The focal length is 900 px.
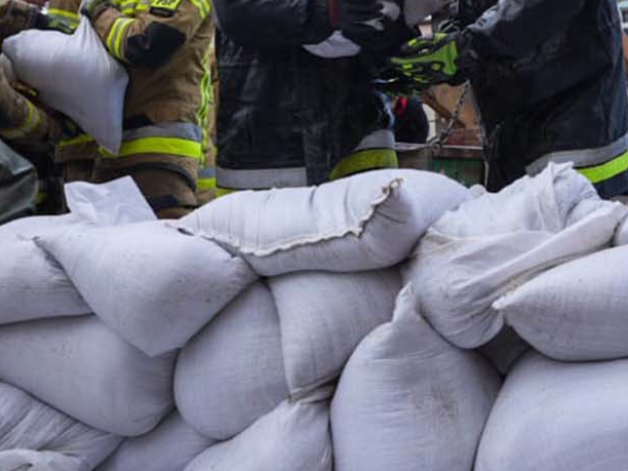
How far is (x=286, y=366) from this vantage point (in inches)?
52.6

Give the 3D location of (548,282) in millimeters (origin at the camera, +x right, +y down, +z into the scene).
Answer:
(306, 60, 1170)

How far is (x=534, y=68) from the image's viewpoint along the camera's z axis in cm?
234

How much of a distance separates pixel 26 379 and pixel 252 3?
4.17 feet

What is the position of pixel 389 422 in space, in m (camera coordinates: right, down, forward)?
(0.10, 0.25, 1.23)

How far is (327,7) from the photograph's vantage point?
230 cm

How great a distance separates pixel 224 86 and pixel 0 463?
1518mm

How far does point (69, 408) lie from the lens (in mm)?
1490

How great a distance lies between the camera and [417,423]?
48.6 inches

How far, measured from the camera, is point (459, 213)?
1.37 meters

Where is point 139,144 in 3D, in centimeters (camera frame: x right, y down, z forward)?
(-57, -30, 296)

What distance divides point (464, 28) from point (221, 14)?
0.68 metres

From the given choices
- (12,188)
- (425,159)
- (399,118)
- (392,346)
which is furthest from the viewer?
(425,159)

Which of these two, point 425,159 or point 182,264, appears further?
point 425,159

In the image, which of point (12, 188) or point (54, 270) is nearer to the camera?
point (54, 270)

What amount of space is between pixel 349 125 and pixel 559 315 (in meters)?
1.61

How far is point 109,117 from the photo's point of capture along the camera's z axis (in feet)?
9.07

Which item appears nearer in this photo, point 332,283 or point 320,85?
point 332,283

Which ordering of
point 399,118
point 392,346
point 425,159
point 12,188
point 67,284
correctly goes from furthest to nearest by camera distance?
point 425,159
point 399,118
point 12,188
point 67,284
point 392,346

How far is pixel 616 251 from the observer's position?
1195mm

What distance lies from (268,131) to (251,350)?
1.37 metres

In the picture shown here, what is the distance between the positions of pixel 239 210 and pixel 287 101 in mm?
1266

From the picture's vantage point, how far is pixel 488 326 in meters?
1.26
